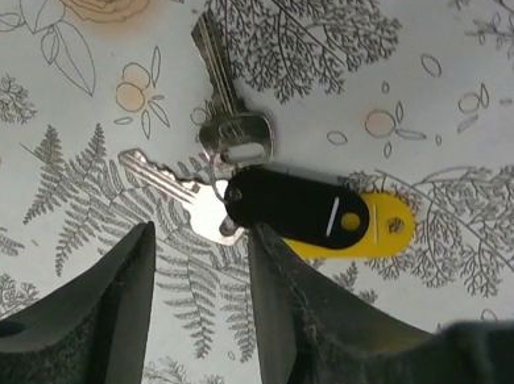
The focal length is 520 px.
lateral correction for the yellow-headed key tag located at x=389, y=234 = 6.2 cm to the right
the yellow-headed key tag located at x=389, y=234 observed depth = 17.2 cm
